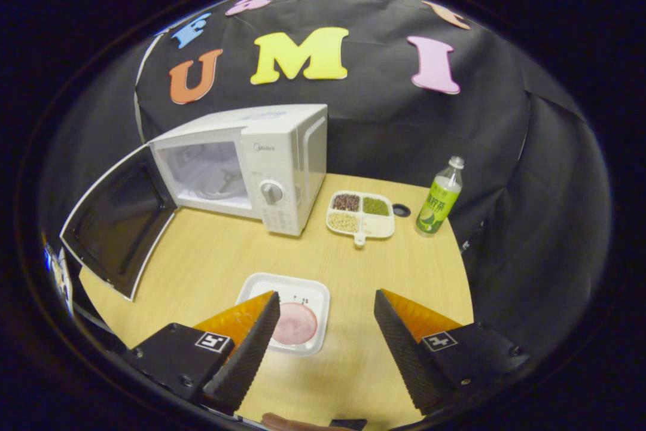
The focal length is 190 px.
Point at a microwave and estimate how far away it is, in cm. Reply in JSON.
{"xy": [259, 156], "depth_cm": 26.6}
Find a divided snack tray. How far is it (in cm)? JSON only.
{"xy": [375, 226], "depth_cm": 42.7}
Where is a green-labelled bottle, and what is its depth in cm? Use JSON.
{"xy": [447, 181], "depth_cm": 30.8}
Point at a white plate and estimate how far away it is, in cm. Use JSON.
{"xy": [307, 292], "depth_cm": 31.0}
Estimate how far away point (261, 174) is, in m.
0.294
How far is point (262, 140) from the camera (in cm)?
24.4
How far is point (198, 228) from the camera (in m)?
0.428
